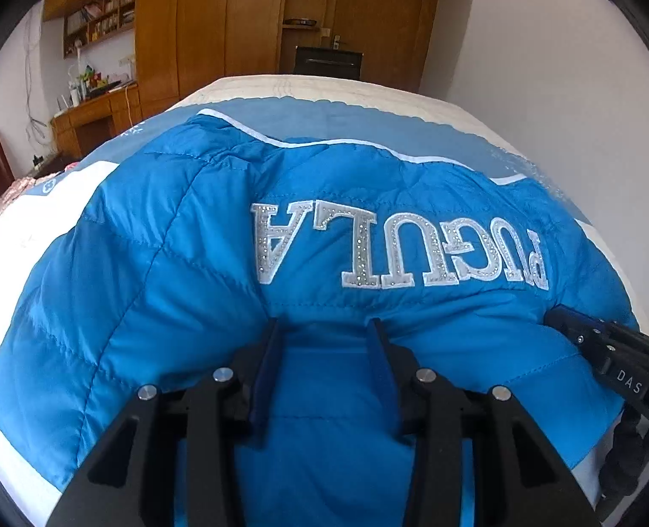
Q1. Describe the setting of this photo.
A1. It is a room with wooden furniture and pale walls.

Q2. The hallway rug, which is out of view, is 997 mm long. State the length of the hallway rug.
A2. 997 mm

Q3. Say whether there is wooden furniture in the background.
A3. Yes, there is wooden furniture in the background.

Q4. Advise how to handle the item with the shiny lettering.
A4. Grip the fabric gently, avoiding the lettering.

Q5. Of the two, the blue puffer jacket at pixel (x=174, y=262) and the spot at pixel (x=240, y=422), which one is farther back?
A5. the blue puffer jacket at pixel (x=174, y=262)

